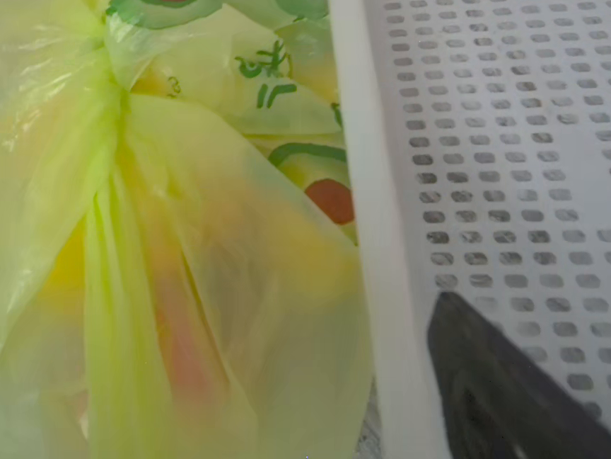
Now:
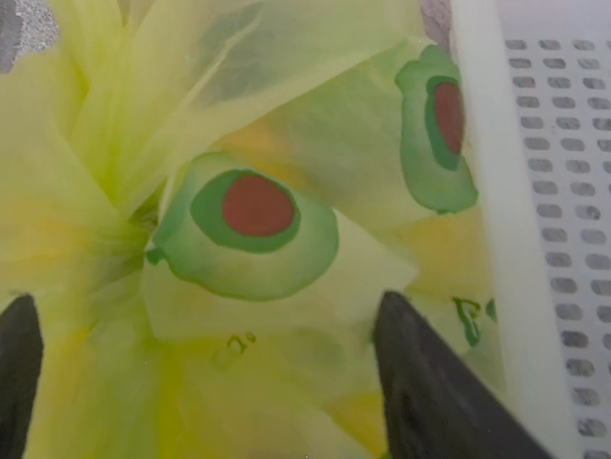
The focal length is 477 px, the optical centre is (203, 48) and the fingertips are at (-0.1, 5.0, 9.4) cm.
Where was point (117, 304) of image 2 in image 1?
[97, 62]
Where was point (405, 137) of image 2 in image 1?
out of view
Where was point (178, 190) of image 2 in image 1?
out of view
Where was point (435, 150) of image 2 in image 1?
out of view
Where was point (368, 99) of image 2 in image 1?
out of view
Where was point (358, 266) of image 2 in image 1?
[230, 19]
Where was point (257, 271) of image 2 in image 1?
[169, 15]
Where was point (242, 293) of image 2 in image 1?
[160, 25]
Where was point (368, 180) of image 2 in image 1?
out of view
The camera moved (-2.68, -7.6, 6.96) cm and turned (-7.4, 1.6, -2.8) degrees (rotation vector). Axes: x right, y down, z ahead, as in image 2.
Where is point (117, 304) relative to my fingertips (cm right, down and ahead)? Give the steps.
Same point in image 1: (97, 62)
Lens distortion: small
With the camera's turn undone = (97, 62) rotated by (7.4, -1.6, 2.8) degrees = (83, -5)
Parallax in y = -5 − 304 = -309 px
Pixels from centre = -5 − 48 = -53 px
Depth = (focal length × move down − pixels from centre × move ahead) / parallax = (477 × (-7.6) − (-53) × 6.96) / (-309) = (-3625.2 − (-368.88)) / (-309) = -3256.32 / (-309) = 10.5 cm
Right of the camera ≈ -1.9 cm
Down from the camera ≈ 5.2 cm
Offset = (right, down, depth) − fingertips = (-1.9, 5.2, 10.5) − (-0.1, 5.0, 9.4) = (-1.8, 0.2, 1.1) cm
Between the fingers? maybe
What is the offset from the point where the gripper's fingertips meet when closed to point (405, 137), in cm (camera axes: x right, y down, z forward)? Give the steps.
Same point in image 1: out of view, so can't triangulate
Depth ≈ 12.8 cm
Right of the camera ≈ 5.4 cm
Down from the camera ≈ 2.2 cm
Offset = (right, down, depth) − fingertips = (5.4, 2.2, 12.8) − (-0.1, 5.0, 9.4) = (5.5, -2.8, 3.4) cm
Between the fingers? no
